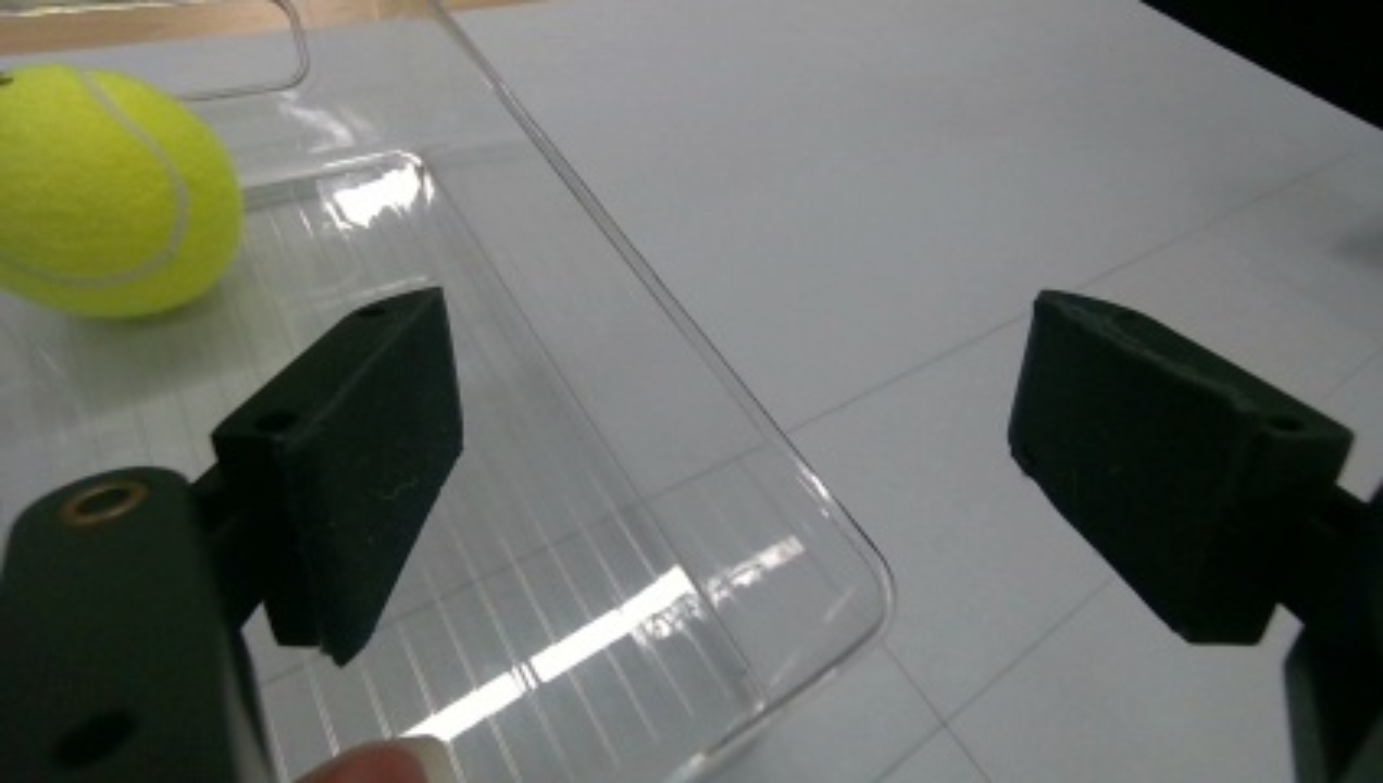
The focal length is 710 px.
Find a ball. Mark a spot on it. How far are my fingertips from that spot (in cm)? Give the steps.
Where the fingertips would meet: pixel (723, 361), depth ≈ 10.8 cm
Ball: pixel (115, 194), depth ≈ 17.5 cm
Forward = object depth - fingertip depth = 17.5 - 10.8 = 6.7 cm
Right of the fingertips ≈ -14.8 cm
Down from the fingertips ≈ -4.5 cm
Total distance = √(forward² + right² + down²) = √(6.7² + (-14.8)² + (-4.5)²) = 16.9 cm
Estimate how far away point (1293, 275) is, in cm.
34.8
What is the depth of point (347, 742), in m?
0.153
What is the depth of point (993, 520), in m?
0.222
